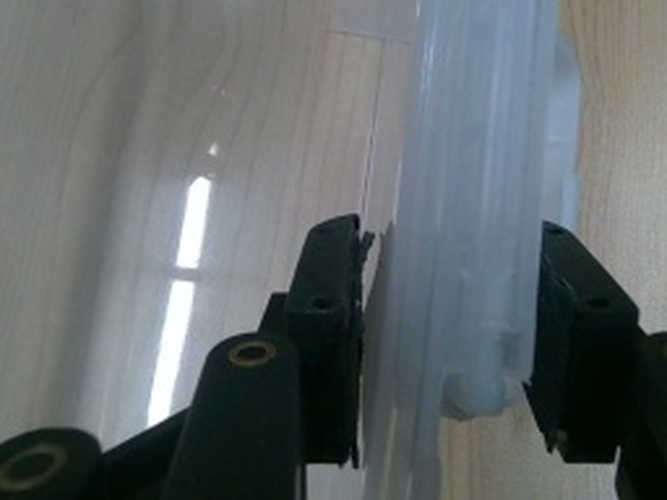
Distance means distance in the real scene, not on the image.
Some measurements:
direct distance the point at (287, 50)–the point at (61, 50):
64 mm
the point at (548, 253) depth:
85 mm
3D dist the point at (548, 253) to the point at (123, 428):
119 mm
